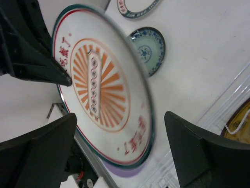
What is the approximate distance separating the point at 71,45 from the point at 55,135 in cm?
11.4

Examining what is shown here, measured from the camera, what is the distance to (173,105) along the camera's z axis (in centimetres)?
36.9

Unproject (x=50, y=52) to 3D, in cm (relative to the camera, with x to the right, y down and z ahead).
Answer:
(-10.3, -5.9, 21.0)

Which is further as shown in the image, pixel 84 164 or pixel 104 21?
pixel 84 164

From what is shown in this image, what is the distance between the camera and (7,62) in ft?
0.682

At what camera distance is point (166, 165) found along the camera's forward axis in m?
0.369

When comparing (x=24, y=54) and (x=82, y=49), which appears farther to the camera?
(x=24, y=54)

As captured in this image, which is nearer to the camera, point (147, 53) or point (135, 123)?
point (135, 123)

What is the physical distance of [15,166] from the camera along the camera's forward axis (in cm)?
6.7

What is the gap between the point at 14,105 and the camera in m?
0.614

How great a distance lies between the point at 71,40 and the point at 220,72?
0.292m

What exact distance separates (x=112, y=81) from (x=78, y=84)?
7.3 centimetres

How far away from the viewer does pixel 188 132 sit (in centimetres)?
9.2

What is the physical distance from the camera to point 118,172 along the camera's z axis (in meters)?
0.457

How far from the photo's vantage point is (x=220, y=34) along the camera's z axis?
0.319 meters

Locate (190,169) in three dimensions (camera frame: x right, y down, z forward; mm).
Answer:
(39, 44, 91)

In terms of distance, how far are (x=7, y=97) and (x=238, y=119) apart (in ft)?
2.364
